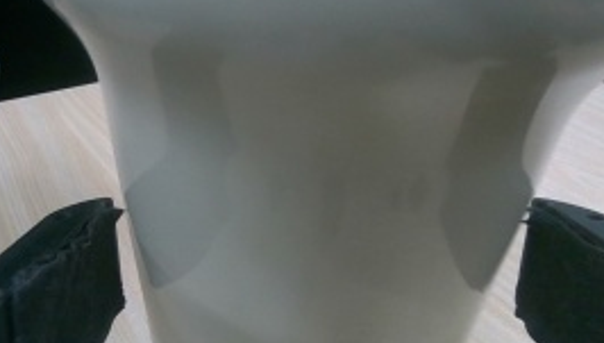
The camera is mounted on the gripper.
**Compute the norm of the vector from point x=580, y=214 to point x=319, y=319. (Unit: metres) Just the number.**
0.049

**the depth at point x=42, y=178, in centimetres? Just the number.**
25.9

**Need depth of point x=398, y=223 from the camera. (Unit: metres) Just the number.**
0.074

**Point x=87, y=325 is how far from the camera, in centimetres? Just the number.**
7.6

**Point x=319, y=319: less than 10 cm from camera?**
Yes.

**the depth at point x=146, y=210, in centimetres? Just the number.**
8.3

